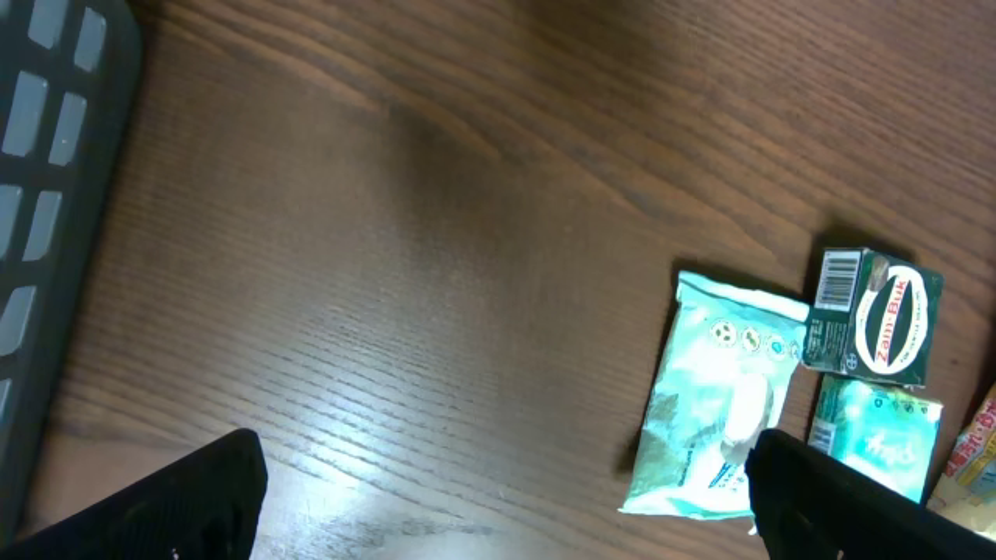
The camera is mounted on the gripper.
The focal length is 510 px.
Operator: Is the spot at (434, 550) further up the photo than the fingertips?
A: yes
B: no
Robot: B: no
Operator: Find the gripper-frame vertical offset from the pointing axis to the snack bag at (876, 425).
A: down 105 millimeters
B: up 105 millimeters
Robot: A: down 105 millimeters
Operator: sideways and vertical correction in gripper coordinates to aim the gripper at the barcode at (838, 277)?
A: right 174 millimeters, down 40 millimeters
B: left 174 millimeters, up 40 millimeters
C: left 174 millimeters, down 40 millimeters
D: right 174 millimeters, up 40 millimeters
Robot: A: right 174 millimeters, down 40 millimeters
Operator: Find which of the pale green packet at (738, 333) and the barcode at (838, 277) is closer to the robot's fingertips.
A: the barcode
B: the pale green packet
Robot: B: the pale green packet
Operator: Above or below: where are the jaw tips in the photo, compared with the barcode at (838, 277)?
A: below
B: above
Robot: A: below
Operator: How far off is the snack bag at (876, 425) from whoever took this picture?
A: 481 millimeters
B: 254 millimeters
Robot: B: 254 millimeters
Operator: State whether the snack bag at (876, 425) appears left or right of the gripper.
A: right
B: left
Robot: A: right
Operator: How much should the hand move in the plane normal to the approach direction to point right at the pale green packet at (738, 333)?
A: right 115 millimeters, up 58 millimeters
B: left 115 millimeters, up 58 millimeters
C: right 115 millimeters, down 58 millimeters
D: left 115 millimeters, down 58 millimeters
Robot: C: right 115 millimeters, down 58 millimeters
